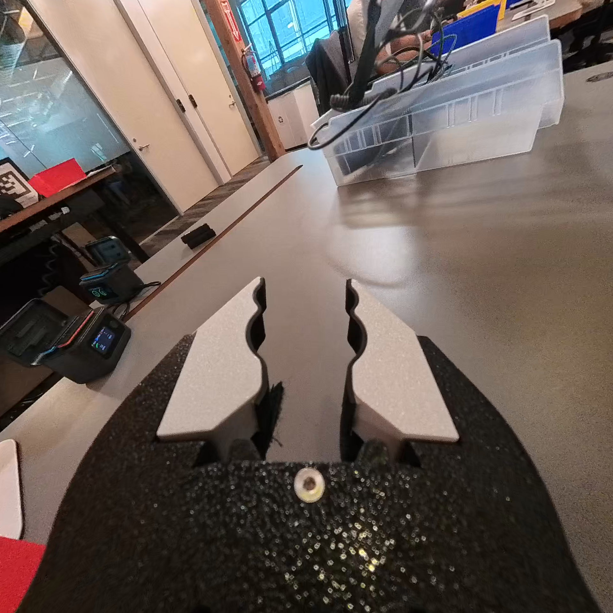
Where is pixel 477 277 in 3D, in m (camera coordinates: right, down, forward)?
(0.138, -0.024, 0.208)

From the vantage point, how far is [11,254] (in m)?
1.120

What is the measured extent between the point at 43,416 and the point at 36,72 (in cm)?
418.6

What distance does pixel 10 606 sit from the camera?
0.098 meters

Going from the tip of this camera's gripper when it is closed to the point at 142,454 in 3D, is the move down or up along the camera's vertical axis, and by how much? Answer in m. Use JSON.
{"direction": "down", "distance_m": 0.048}

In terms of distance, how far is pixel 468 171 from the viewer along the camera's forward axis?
0.334 metres

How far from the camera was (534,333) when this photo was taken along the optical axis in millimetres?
161

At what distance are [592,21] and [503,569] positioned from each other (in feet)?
11.249

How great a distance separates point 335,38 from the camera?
175.6 cm

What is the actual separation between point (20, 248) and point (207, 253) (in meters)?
1.298

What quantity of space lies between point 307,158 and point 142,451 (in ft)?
2.482

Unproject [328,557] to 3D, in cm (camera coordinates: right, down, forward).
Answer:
(0.3, 4.0, 4.1)

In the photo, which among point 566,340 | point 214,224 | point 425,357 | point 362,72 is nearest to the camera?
point 425,357

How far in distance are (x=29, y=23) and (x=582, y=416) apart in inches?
184.28

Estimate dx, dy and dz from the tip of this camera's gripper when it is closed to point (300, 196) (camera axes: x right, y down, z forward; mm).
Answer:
(-12, -196, 340)

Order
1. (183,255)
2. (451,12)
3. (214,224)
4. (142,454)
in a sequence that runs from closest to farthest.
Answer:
(142,454) → (183,255) → (214,224) → (451,12)

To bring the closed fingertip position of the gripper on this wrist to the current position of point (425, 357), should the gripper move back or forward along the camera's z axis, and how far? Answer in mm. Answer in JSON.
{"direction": "back", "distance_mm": 68}

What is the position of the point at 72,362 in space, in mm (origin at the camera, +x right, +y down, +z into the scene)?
(-247, 59, 272)

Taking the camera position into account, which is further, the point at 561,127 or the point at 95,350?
the point at 561,127

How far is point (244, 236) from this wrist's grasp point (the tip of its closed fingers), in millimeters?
335

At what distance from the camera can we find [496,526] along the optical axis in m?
0.045

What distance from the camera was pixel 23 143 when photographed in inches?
101.41

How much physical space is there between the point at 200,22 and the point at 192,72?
30.53 inches

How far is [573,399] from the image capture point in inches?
5.15

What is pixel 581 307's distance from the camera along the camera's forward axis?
0.530 ft

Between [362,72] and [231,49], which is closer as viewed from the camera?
[362,72]

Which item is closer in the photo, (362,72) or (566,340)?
(566,340)
